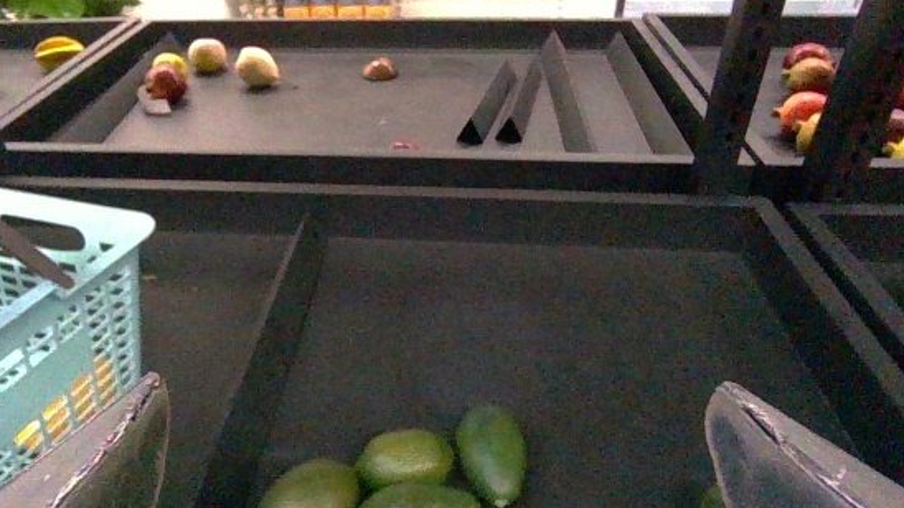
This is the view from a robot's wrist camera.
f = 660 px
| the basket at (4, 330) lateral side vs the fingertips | Left |
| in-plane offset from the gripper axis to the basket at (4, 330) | Left: 25.9cm, down: 18.9cm |
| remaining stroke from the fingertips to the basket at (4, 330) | 27.1cm |
